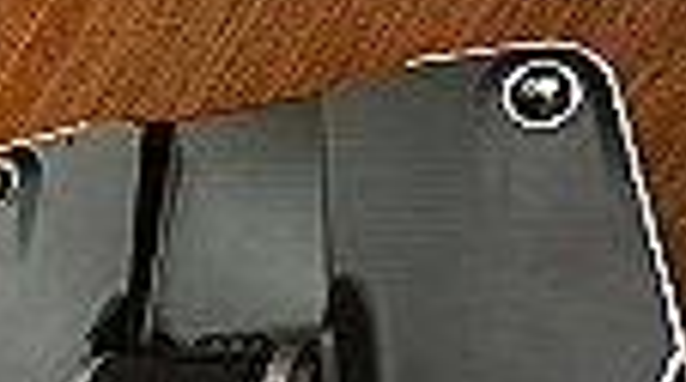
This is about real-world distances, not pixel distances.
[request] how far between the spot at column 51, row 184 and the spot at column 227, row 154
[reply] About 18.7 cm.
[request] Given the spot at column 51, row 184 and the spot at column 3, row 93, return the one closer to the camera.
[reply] The spot at column 51, row 184.
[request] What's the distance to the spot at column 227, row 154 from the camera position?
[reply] About 52.1 cm.
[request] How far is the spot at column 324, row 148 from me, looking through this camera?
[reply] About 45.9 cm.
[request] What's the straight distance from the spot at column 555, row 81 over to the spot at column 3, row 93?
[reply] About 89.8 cm.
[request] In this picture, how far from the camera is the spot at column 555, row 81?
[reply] About 42.4 cm.
